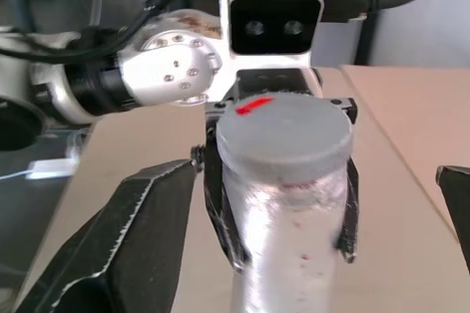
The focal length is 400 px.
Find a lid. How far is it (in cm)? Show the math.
Pixel: (278, 138)
Opposite edges: (217, 138), (351, 138)
Span in the image = 351 − 217 = 134 px
True span ≈ 4.4 cm
Depth = focal length × true span ÷ span in the image = 400 × 4.4 ÷ 134 = 13.1 cm
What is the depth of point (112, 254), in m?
0.060
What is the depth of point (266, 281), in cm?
14.7
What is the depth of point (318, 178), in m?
0.125
